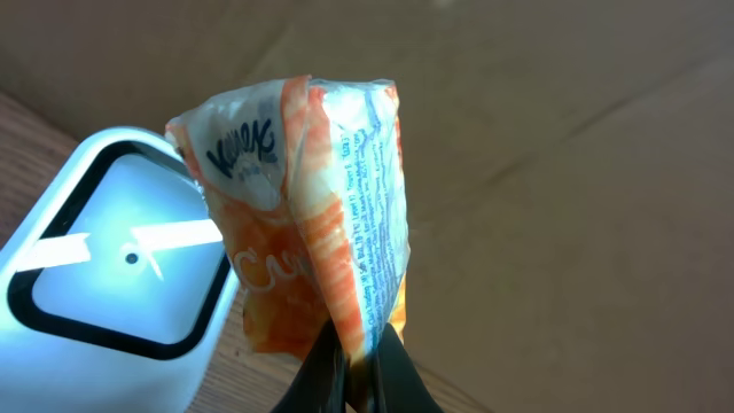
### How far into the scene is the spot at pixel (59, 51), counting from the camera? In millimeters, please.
205 mm

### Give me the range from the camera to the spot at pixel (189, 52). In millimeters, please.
194 mm

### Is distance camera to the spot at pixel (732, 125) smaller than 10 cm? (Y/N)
N

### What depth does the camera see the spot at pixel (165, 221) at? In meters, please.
0.161 m

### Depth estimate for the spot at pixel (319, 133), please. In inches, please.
2.4 in

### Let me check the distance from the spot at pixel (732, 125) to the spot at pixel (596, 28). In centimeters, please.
8.7 cm

